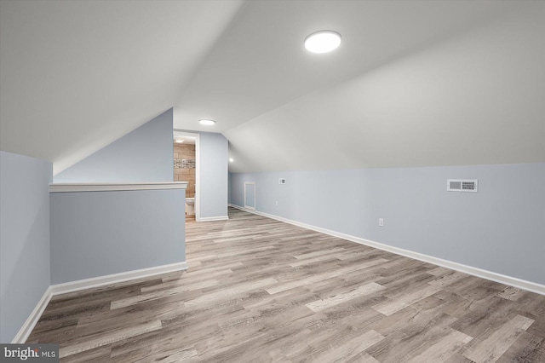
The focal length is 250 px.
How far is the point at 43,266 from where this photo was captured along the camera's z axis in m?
2.18

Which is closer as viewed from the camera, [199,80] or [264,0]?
[264,0]

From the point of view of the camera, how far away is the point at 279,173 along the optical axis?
6387 millimetres

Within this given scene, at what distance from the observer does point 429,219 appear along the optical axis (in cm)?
325

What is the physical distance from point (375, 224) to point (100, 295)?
366cm

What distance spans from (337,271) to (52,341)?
8.45ft

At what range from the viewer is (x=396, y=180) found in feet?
12.0

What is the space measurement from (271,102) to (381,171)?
2018mm

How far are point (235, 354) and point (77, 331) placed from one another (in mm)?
1200

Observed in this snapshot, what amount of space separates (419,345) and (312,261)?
5.56 feet

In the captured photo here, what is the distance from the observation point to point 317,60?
2.39 meters

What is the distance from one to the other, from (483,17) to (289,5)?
1304 mm

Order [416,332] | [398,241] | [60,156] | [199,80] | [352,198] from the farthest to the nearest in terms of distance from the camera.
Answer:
[352,198] > [398,241] > [199,80] > [60,156] > [416,332]

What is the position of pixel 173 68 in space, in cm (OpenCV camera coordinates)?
(-88, -100, 220)

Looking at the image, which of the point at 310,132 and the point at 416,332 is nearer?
the point at 416,332

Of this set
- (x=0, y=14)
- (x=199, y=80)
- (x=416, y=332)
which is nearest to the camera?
(x=0, y=14)

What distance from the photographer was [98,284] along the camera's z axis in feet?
8.34

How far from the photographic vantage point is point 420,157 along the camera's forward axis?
3.23 m

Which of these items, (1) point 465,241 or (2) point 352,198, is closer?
(1) point 465,241

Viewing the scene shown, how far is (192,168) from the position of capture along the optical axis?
8.67 m

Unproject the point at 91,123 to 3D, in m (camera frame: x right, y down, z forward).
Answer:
(-1.55, -0.49, 2.12)

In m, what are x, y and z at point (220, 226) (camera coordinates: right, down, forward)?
(-1.19, 1.01, 5.61)

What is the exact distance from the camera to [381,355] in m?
1.55
